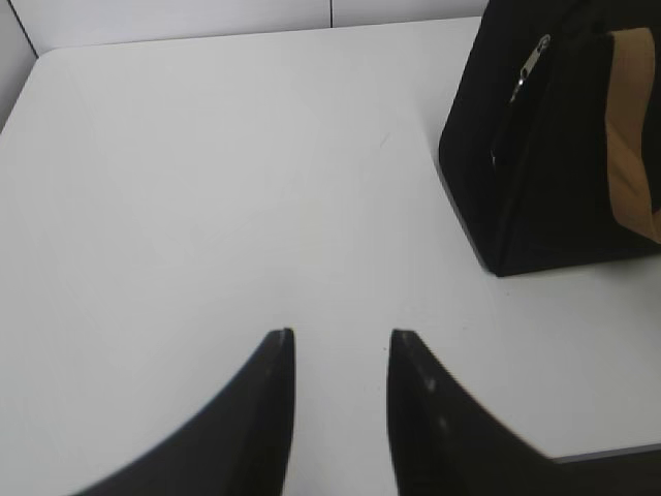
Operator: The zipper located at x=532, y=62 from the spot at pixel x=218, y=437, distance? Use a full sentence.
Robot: The distance from the zipper located at x=532, y=62 to the spot at pixel x=218, y=437 is 323 millimeters.
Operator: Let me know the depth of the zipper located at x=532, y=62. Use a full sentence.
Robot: The picture puts the zipper located at x=532, y=62 at a depth of 328 millimeters.
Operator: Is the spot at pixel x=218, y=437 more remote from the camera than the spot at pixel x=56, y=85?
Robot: No.
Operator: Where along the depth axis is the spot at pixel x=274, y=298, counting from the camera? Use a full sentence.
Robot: In camera coordinates, the spot at pixel x=274, y=298 has a depth of 433 millimeters.
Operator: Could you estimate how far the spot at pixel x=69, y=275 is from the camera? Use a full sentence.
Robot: From the look of it, the spot at pixel x=69, y=275 is 451 millimeters from the camera.
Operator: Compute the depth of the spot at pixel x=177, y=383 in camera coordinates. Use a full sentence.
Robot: From the lens, the spot at pixel x=177, y=383 is about 383 millimeters away.
